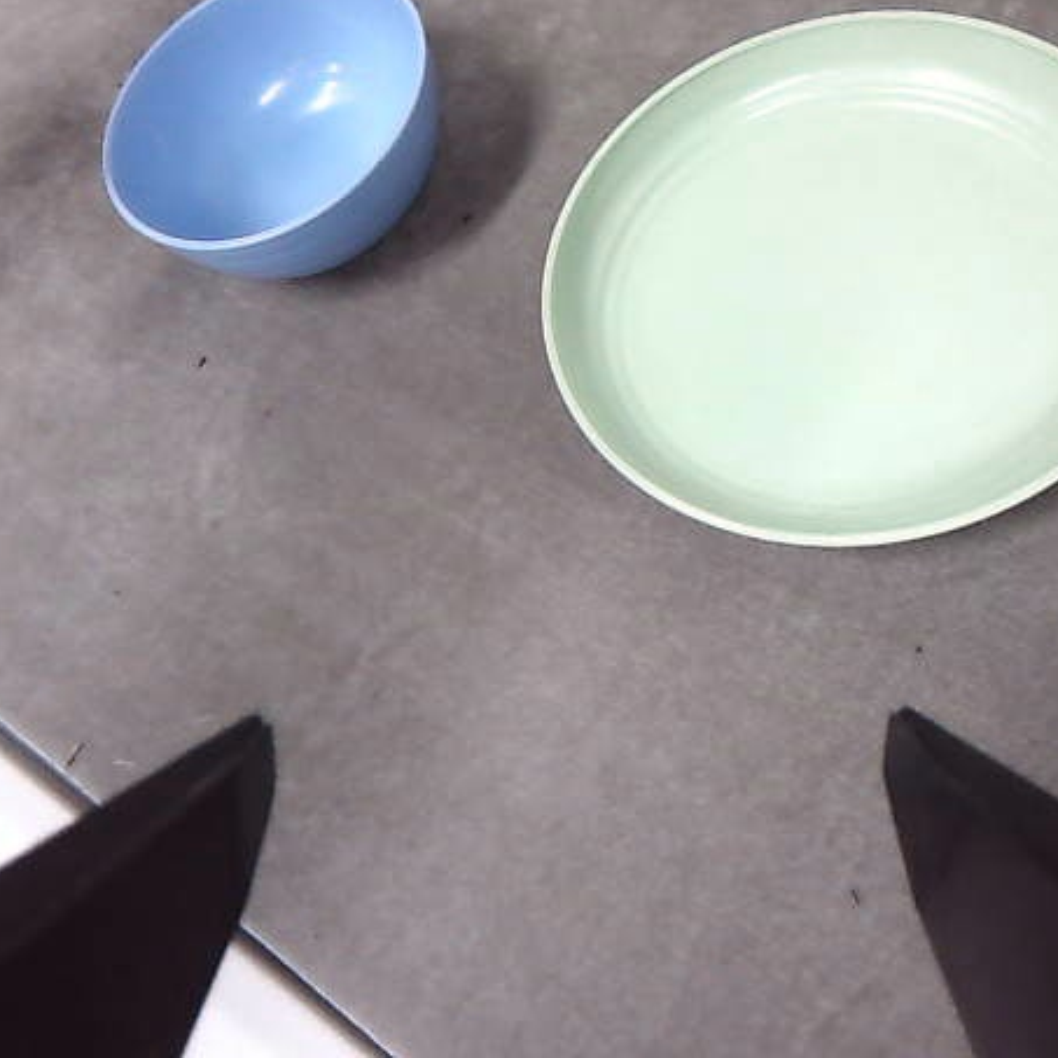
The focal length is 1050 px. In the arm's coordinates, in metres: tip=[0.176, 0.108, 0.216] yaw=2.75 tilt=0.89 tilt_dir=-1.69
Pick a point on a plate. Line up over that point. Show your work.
Plate: pixel (869, 269)
Where the gripper would land: (800, 917)
Offset right in the picture ≈ 0.043 m
Offset up in the picture ≈ 0.202 m
Picture right, in the arm's axes = (cos(yaw), sin(yaw)) = (cos(2.75), sin(2.75)) = (-0.924, 0.382)
Picture up, in the arm's axes = (-sin(yaw), cos(yaw)) = (-0.382, -0.924)
Move = offset right × picture right + offset up × picture up = 0.043 × (-0.924, 0.382) + 0.202 × (-0.382, -0.924) = (-0.117, -0.170) m
New position = tip + move = (0.176, 0.108) + (-0.117, -0.170) = (0.059, -0.062) m
Length of the move = √((-0.117)² + (-0.170)²) = 0.206 m
Lined up before moving (within 0.02 m)? 0.206 ≥ 0.02, so no
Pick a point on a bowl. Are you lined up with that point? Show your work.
Bowl: pixel (272, 124)
Where the gripper would land: (800, 917)
Offset right in the picture ≈ -0.192 m
Offset up in the picture ≈ 0.319 m
Picture right, in the arm's axes = (cos(yaw), sin(yaw)) = (cos(2.75), sin(2.75)) = (-0.924, 0.382)
Picture up, in the arm's axes = (-sin(yaw), cos(yaw)) = (-0.382, -0.924)
Move = offset right × picture right + offset up × picture up = -0.192 × (-0.924, 0.382) + 0.319 × (-0.382, -0.924) = (0.056, -0.368) m
New position = tip + move = (0.176, 0.108) + (0.056, -0.368) = (0.232, -0.260) m
Length of the move = √(0.056² + (-0.368)²) = 0.372 m
Lined up (within 0.02 m)? 0.372 ≥ 0.02, so no
